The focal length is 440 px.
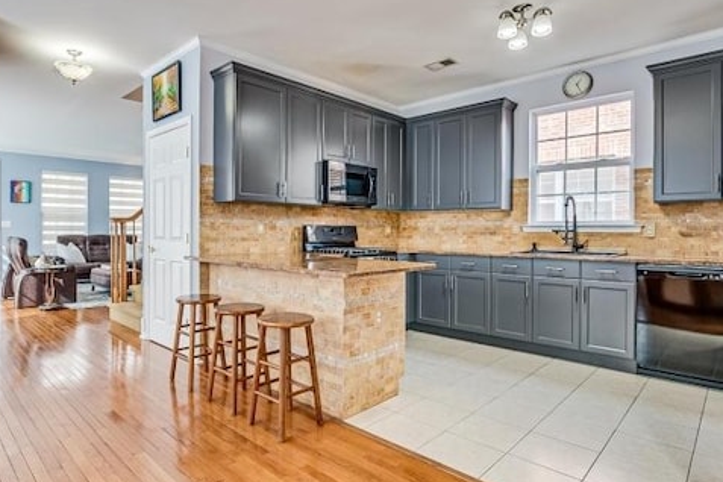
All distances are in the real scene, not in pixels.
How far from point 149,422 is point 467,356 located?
2697 millimetres

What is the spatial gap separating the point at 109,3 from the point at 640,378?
16.2ft

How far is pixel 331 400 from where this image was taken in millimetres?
2751

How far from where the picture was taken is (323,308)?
281 cm

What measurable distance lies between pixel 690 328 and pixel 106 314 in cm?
618

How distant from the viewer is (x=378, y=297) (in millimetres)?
2910

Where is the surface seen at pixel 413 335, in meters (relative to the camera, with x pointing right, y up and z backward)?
(0.53, -1.01, -4.83)

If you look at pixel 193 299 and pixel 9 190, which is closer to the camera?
pixel 193 299

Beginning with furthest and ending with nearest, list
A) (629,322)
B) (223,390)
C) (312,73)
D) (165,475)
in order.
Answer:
(312,73) → (629,322) → (223,390) → (165,475)

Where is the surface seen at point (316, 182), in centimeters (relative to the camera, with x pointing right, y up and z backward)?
(-49, 62, -459)

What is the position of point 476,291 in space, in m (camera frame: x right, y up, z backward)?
(1.13, -0.50, -4.56)

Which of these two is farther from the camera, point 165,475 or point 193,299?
point 193,299

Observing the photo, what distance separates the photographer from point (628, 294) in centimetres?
373

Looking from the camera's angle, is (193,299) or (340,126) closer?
(193,299)

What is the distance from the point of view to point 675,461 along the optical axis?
7.76 feet

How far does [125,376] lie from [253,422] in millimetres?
1401

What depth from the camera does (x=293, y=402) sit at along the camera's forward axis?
115 inches

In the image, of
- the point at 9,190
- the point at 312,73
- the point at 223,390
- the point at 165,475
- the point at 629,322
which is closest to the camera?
the point at 165,475

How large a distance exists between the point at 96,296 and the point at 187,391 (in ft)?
17.4

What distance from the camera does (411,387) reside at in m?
3.26

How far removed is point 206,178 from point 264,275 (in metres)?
1.24

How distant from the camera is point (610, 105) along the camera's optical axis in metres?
4.46

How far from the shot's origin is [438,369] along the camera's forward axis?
3713 millimetres
